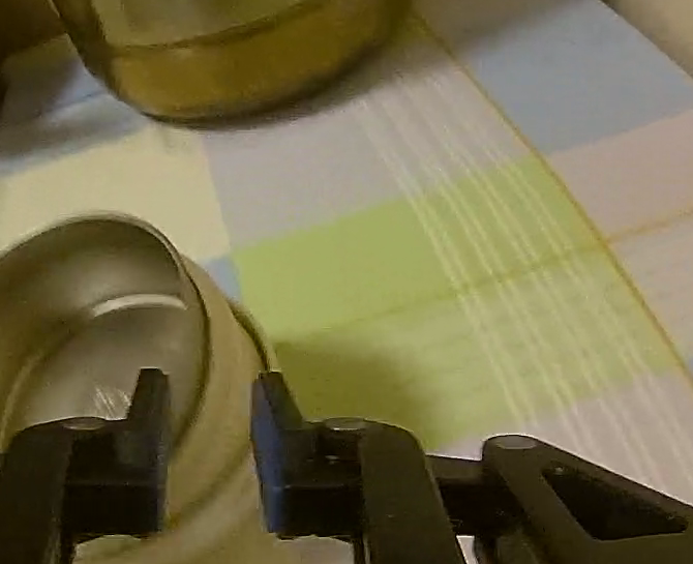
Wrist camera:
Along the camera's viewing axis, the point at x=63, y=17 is 464 millimeters out.
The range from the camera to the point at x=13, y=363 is 281 millimeters.
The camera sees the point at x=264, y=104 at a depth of 475 millimeters.
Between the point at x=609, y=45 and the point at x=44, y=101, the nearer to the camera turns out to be the point at x=609, y=45.
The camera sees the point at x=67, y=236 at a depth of 273 millimeters.
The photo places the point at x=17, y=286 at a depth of 276 millimeters.
